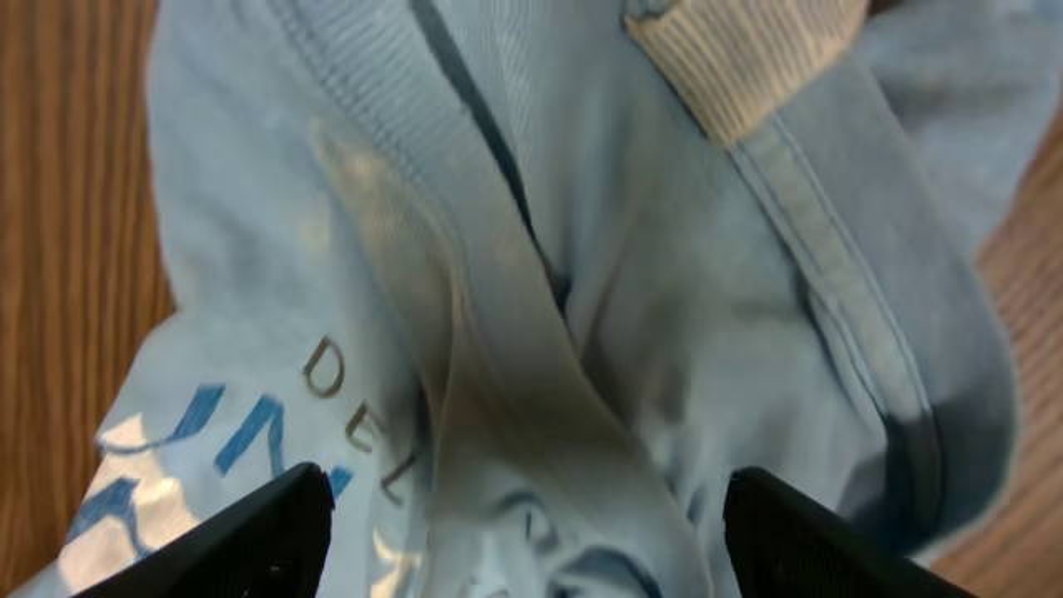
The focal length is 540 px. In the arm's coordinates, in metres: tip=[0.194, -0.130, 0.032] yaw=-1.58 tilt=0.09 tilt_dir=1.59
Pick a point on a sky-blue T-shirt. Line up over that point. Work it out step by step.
Sky-blue T-shirt: pixel (548, 299)
Spot straight below the gripper: (538, 393)
Gap right in the image ≈ 0.002 m
Gap up in the image ≈ 0.022 m
Image right, in the arm's axes = (cos(yaw), sin(yaw)) = (cos(-1.58), sin(-1.58)) = (-0.009, -1.000)
Image up, in the arm's axes = (-sin(yaw), cos(yaw)) = (1.000, -0.009)
Move = gap right × image right + gap up × image up = 0.002 × (-0.009, -1.000) + 0.022 × (1.000, -0.009) = (0.022, -0.002) m
Target = tip + move = (0.194, -0.130) + (0.022, -0.002) = (0.216, -0.132) m
Length of the move = √(0.022² + (-0.002)²) = 0.022 m
Lined up to begin with (within 0.02 m)? 0.022 ≥ 0.02, so no
